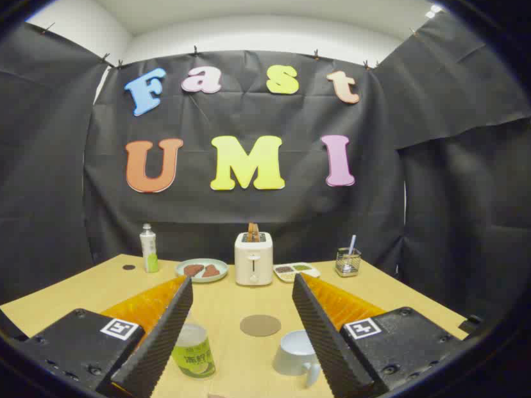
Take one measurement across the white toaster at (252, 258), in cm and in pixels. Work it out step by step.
Physical span: about 11.3 cm
Edge pixels: (235, 258), (272, 258)
Span in pixels = 272 - 235 = 37 px
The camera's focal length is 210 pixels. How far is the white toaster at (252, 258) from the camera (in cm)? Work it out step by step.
Depth = focal length * physical span / span in pixels = 210 * 11.3 / 37 = 64.1 cm
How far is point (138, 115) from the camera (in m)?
0.891
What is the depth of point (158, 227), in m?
0.851
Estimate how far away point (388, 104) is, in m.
0.894
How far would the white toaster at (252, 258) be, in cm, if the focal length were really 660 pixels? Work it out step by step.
Depth = focal length * physical span / span in pixels = 660 * 11.3 / 37 = 201.6 cm
